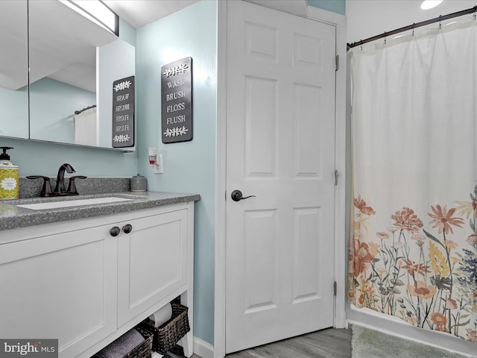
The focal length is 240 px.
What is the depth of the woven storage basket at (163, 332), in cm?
130.1
